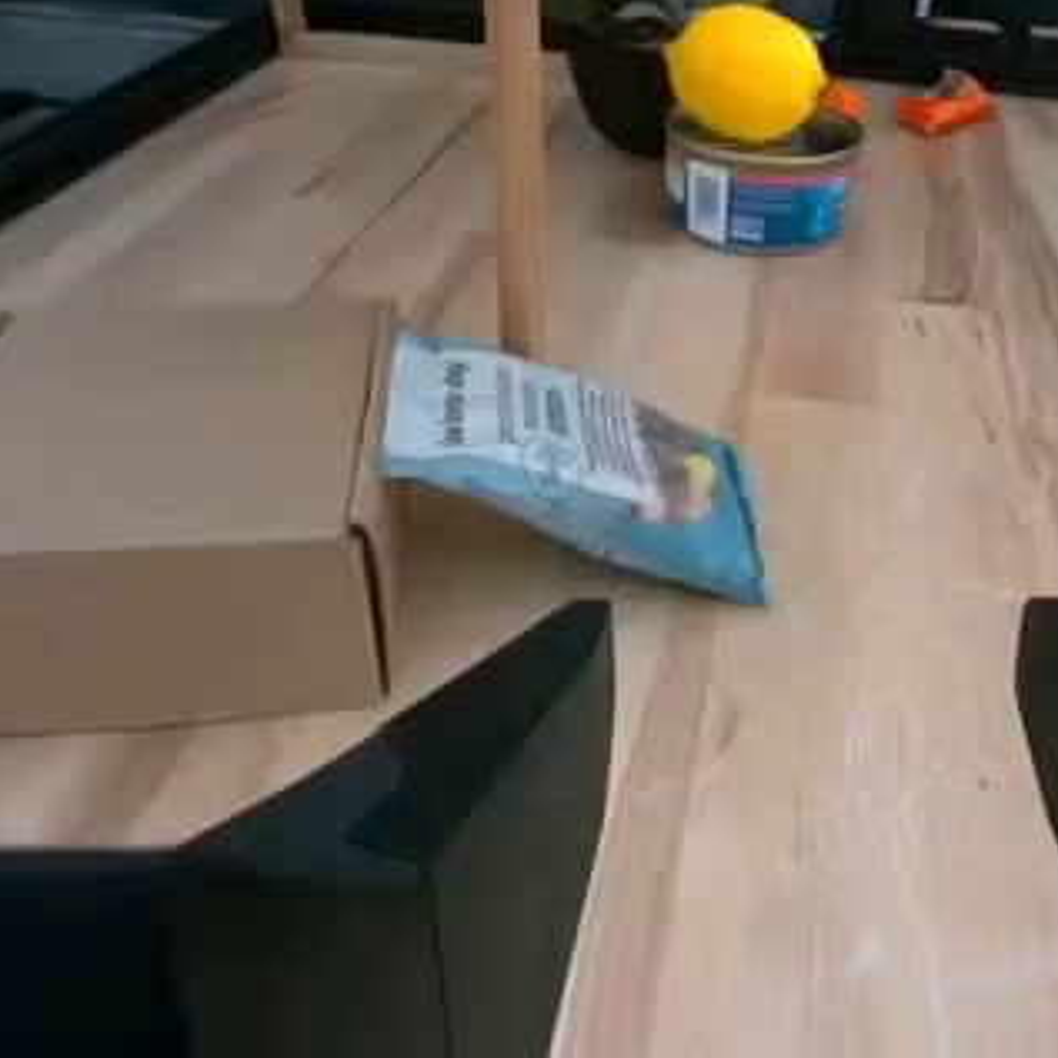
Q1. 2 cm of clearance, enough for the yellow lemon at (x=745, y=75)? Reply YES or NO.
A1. NO

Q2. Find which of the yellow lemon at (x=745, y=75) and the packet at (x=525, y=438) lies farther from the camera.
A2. the yellow lemon

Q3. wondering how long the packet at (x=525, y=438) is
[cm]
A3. 10.1 cm

